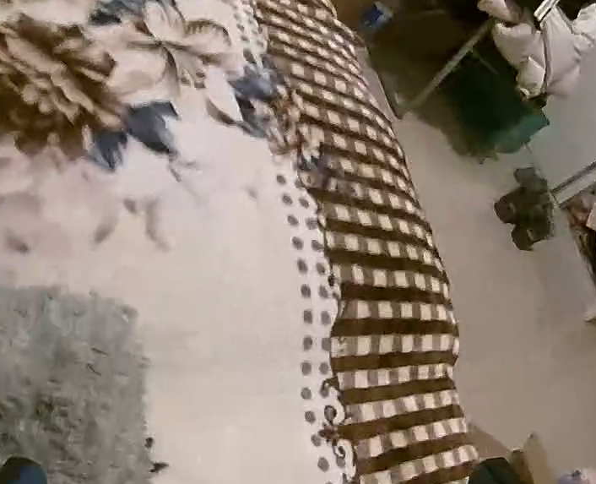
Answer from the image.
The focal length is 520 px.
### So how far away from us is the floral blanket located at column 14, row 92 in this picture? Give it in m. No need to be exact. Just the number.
0.33

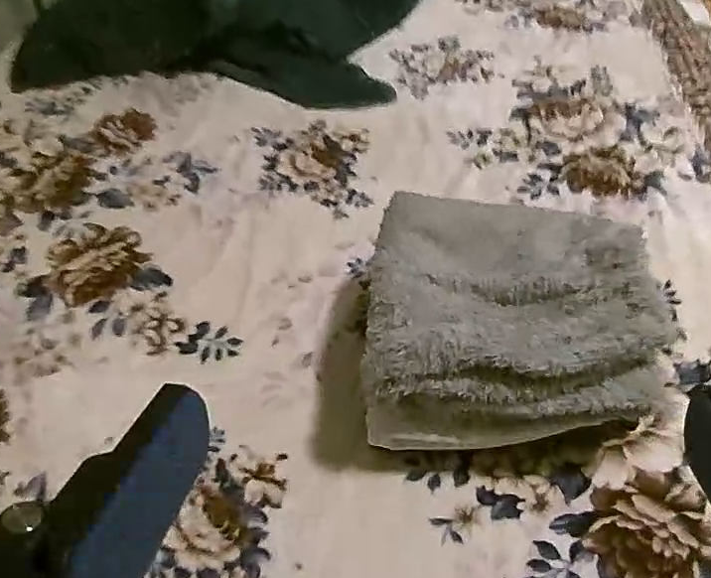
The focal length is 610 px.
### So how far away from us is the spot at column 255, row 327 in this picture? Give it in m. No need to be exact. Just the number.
0.77

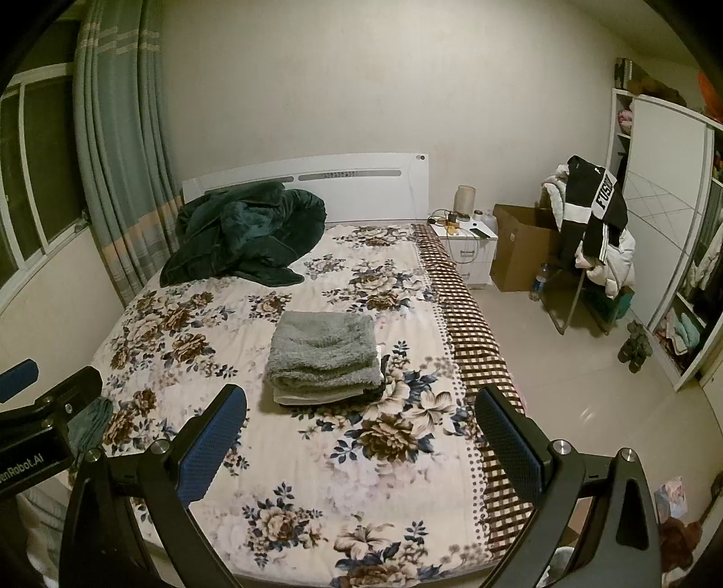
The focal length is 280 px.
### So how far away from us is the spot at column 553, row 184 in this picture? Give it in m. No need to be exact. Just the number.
1.43

